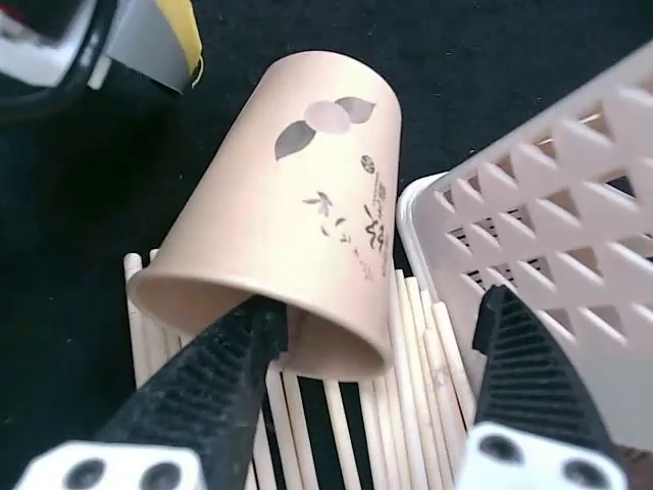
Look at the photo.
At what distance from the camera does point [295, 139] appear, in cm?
12.7 centimeters.
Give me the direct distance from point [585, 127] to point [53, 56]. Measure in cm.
Approximately 12.4 centimeters.
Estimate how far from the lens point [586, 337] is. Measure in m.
The camera is 0.133 meters from point [586, 337].
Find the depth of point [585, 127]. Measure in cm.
Approximately 11.8 centimeters.
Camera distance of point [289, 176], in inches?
Its depth is about 4.7 inches.
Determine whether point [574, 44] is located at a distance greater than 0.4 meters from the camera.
No.
